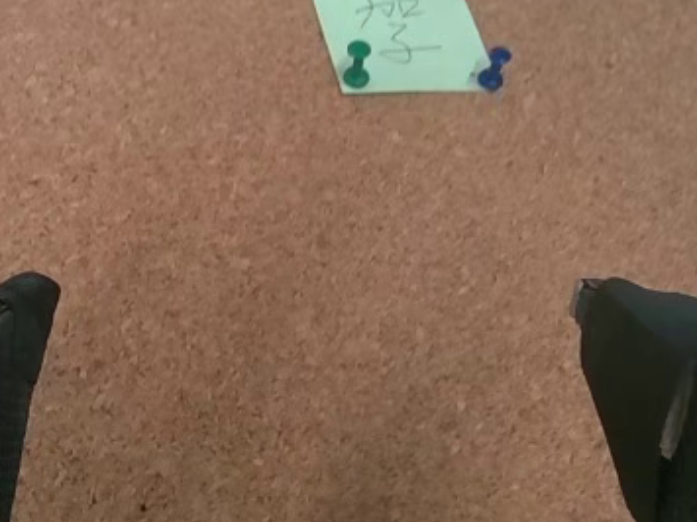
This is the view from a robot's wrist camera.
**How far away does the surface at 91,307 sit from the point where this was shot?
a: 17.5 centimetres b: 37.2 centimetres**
a

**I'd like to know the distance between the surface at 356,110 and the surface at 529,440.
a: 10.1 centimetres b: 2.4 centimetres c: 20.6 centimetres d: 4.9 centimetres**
a

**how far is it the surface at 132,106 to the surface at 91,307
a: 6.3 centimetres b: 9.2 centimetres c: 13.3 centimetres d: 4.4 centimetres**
a

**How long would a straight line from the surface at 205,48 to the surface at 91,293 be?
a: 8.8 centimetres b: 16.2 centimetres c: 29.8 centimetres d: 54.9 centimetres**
a

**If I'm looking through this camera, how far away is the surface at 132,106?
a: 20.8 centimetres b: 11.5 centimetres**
a

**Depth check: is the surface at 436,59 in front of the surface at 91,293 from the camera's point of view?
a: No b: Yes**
a

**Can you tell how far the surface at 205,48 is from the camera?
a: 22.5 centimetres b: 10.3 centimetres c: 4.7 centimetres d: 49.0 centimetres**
a

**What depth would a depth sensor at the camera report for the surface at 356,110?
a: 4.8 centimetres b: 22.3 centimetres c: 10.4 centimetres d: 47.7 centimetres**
b

